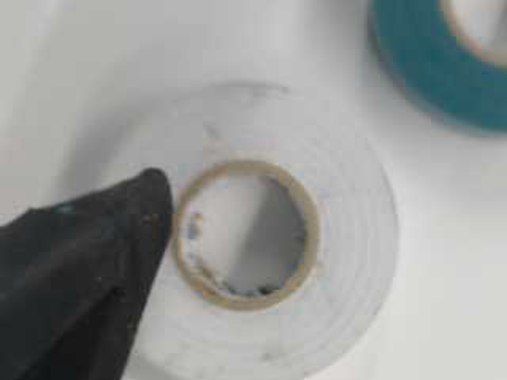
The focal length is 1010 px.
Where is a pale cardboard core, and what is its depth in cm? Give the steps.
Position in the image: (247, 225)
Endpoints: (245, 160), (245, 309)
Size in pixels = 309 - 160 = 149 px
Physical size ~ 3.8 cm
Depth = focal length * physical size / size in pixels = 1010 * 3.8 / 149 = 25.8 cm
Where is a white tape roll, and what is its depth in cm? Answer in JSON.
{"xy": [257, 304], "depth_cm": 25.7}
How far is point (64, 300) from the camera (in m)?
0.118
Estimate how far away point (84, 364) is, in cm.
13.5
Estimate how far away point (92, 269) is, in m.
0.128
